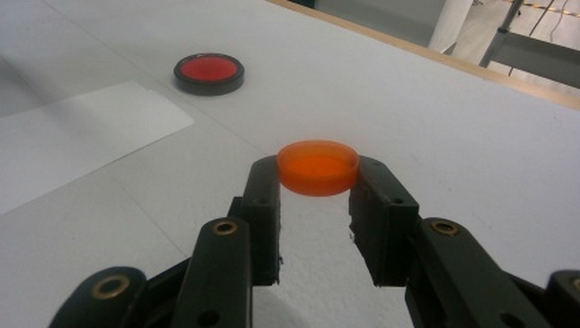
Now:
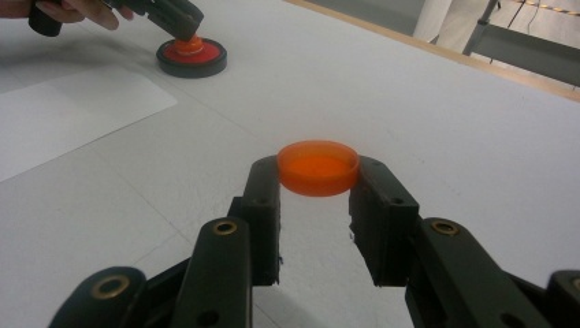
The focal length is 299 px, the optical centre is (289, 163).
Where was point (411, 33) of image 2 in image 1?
[426, 42]
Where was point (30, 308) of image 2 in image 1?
out of view
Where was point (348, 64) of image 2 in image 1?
[367, 81]
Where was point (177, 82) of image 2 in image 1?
[194, 100]
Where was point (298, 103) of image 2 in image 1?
[317, 123]
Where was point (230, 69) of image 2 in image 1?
[247, 86]
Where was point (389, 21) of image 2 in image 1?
[404, 29]
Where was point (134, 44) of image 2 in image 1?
[152, 60]
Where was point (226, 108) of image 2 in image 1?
[243, 129]
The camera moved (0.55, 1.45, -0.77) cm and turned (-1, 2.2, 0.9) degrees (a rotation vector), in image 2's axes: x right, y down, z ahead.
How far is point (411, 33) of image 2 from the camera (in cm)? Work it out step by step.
In image 1: (426, 42)
Lens distortion: small
Without the rotation = (426, 42) rotated by (1, -2.2, -0.9) degrees = (411, 36)
Parallax in y = 36 − 33 = 3 px, too small to triangulate
Depth ≈ 149.3 cm
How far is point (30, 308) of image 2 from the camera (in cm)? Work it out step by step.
In image 1: out of view, so can't triangulate
Depth ≈ 13.1 cm
